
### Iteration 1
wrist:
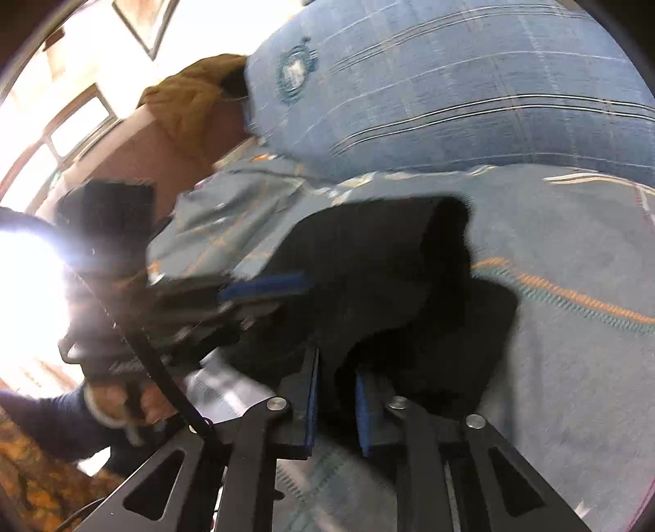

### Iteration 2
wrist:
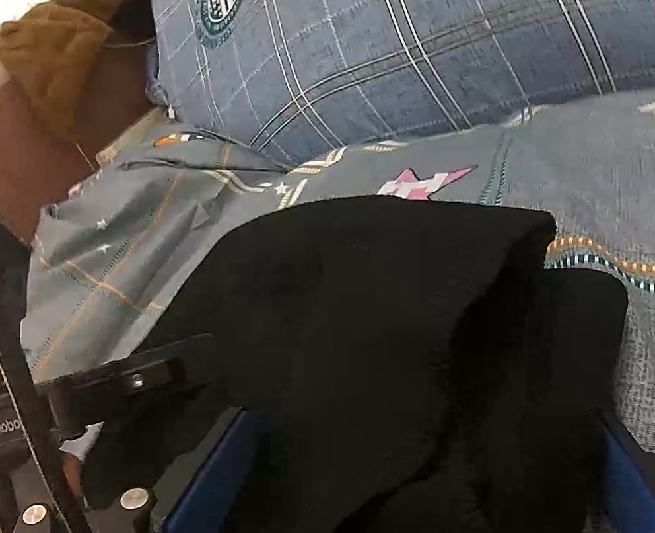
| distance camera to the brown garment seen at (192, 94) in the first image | 46.1 centimetres |
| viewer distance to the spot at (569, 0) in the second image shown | 25.0 centimetres |
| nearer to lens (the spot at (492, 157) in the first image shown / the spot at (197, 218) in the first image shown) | the spot at (492, 157) in the first image shown |
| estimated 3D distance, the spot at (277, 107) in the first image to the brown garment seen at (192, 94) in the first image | 26.6 centimetres |
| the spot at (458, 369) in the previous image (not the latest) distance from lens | 11.5 centimetres |
